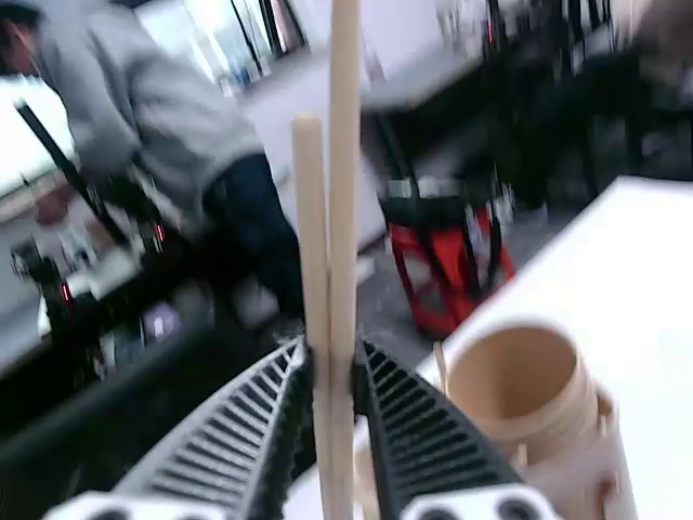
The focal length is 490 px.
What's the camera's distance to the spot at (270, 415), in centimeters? approximately 9.7 cm
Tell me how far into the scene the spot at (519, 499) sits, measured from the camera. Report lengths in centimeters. approximately 7.7 cm
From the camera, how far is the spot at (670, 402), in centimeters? approximately 40.4 cm
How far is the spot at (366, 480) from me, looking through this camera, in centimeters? approximately 29.8 cm
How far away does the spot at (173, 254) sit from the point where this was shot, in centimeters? approximately 129.0 cm
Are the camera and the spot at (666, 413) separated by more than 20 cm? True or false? true
